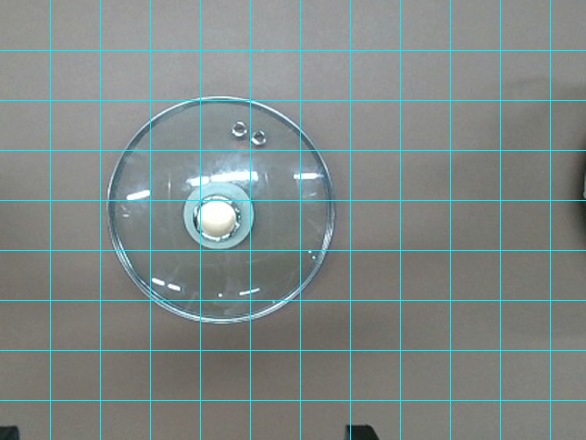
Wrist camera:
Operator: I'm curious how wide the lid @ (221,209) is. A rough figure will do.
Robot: 24 cm
